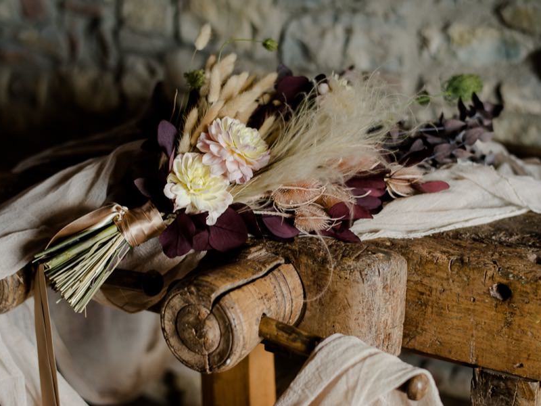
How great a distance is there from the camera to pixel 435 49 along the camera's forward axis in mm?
1379

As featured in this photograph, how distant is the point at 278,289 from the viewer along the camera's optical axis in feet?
2.66

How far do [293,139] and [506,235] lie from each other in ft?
1.04

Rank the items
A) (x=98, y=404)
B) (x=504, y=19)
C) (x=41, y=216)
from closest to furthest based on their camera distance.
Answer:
(x=41, y=216) → (x=504, y=19) → (x=98, y=404)

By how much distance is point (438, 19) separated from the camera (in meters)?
1.36

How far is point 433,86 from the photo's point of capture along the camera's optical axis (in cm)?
140

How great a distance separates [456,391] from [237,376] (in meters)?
0.64

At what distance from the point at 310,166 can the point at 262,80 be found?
16cm

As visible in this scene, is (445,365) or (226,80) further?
(445,365)

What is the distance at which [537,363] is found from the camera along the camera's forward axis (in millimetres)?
794

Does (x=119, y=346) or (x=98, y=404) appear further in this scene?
(x=98, y=404)

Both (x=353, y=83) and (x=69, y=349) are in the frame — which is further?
(x=69, y=349)

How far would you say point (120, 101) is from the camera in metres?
1.83

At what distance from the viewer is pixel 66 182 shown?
3.20 feet

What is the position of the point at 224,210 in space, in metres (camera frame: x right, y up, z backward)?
(-0.06, -0.01, -0.83)

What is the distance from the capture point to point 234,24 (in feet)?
5.25

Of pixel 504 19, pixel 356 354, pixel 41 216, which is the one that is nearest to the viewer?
pixel 356 354

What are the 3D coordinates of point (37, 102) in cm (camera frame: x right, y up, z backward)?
(-66, 28, -194)

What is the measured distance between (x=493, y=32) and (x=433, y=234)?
0.58 m

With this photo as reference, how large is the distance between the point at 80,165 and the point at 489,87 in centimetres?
80

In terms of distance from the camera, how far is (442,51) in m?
1.37

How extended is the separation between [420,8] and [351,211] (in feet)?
2.24

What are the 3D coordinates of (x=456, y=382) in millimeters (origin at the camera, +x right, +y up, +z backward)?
(407, -392, -1486)
